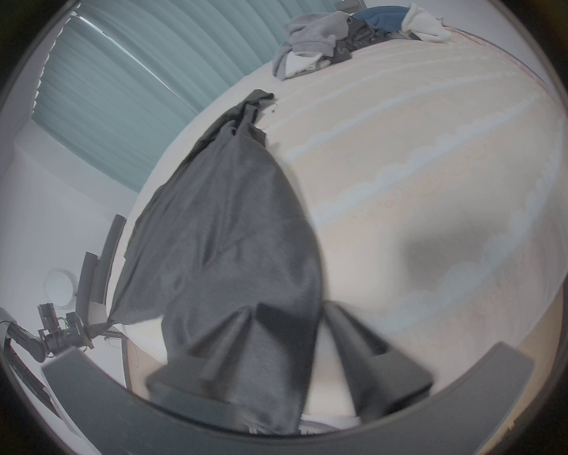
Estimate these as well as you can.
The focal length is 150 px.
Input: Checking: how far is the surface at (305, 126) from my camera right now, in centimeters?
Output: approx. 14.8 cm
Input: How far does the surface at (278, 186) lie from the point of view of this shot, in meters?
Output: approx. 0.137 m
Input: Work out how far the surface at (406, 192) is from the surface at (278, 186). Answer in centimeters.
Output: approx. 10.1 cm
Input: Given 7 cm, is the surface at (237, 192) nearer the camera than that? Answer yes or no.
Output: no
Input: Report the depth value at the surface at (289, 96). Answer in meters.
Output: approx. 0.205 m
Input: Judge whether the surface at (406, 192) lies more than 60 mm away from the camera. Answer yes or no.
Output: yes
